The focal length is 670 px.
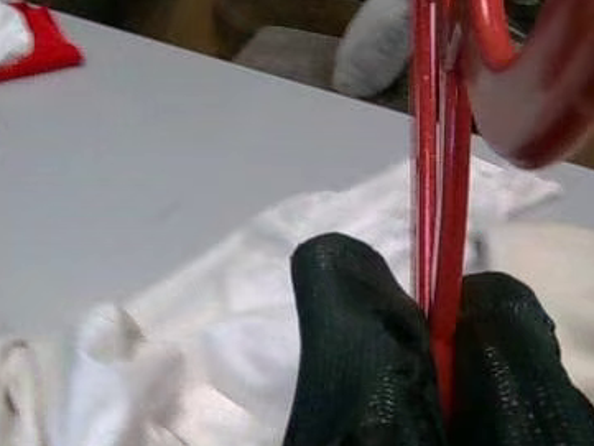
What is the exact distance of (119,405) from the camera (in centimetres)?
25.6

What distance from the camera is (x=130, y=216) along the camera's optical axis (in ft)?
1.545

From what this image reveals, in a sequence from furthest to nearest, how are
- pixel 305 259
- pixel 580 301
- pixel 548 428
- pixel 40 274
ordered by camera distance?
1. pixel 40 274
2. pixel 580 301
3. pixel 305 259
4. pixel 548 428

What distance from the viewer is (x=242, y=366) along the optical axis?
302 millimetres

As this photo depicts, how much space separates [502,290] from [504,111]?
0.026 m

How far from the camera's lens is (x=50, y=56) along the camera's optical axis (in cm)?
66.9

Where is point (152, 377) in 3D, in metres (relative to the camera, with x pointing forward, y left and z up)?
(0.278, 0.058, -0.063)

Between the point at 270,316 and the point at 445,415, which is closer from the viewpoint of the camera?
the point at 445,415

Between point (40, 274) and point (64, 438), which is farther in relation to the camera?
point (40, 274)

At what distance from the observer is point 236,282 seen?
0.393 metres

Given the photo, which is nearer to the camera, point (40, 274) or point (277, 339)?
point (277, 339)

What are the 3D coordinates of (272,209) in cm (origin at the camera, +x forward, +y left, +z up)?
(47.9, 1.7, 0.9)

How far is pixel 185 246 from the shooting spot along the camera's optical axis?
1.467ft

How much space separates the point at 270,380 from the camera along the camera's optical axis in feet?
0.976

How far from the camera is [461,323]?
3.10 inches

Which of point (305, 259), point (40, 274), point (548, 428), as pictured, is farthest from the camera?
point (40, 274)

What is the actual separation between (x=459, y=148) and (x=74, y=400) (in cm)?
20.7

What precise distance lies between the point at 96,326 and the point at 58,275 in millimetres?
150

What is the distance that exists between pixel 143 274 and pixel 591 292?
0.904 ft

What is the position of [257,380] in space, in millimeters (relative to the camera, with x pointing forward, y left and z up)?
(298, 17, -70)

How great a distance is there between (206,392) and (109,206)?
213 millimetres

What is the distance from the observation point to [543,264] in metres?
0.237

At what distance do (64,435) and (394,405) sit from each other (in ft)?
0.665
